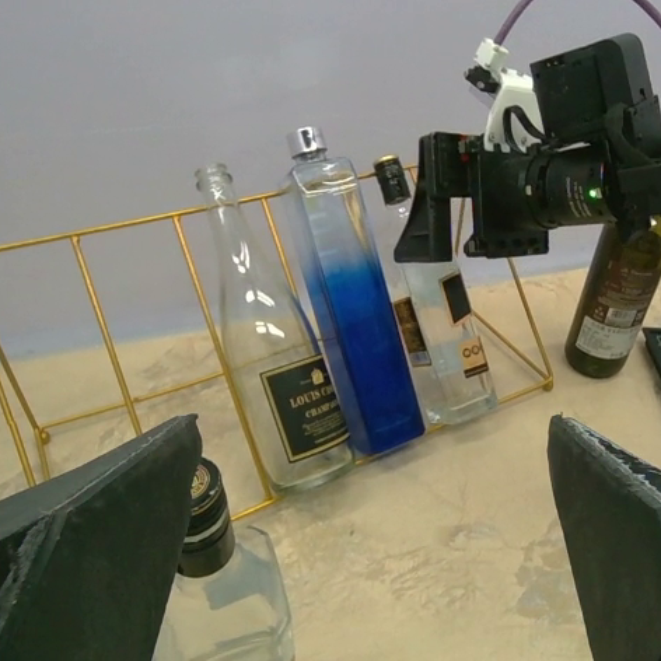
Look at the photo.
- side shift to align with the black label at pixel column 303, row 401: 3.1 inches left
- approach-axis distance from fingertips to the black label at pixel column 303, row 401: 8.5 inches
